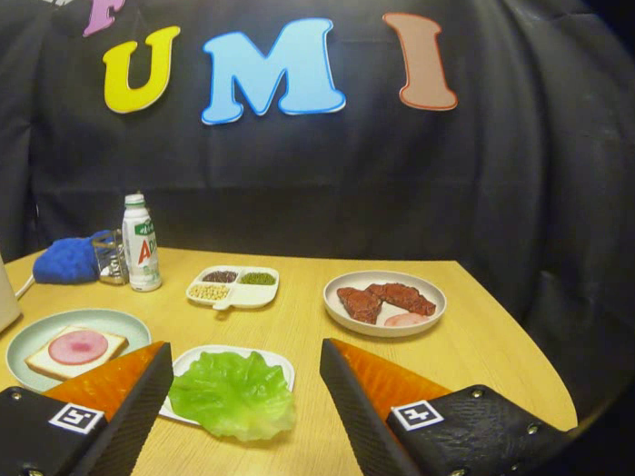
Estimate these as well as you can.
**Question:** Any bread in view? True or false?
**Answer:** True.

**Question:** between the surface at [305, 421] and the surface at [431, 386] which is further from camera
**Answer:** surface at [305, 421]

**Question:** For the log: distance between the surface at [376, 74] and the surface at [82, 147]? Give it in mm. Digits only.
**Answer:** 913

